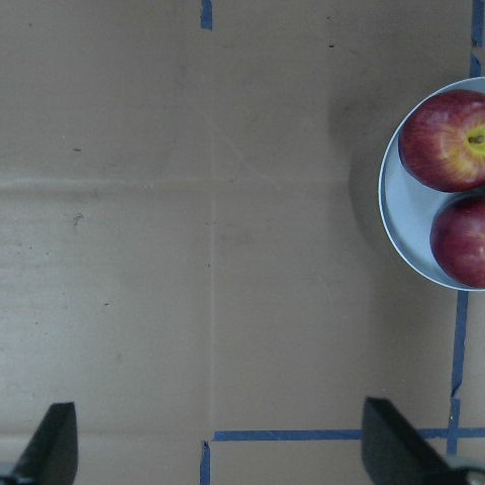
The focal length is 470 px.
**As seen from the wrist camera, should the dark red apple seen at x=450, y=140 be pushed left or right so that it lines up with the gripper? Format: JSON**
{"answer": "left"}

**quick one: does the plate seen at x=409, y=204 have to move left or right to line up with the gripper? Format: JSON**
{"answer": "left"}

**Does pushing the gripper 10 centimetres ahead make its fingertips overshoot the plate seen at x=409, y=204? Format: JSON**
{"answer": false}

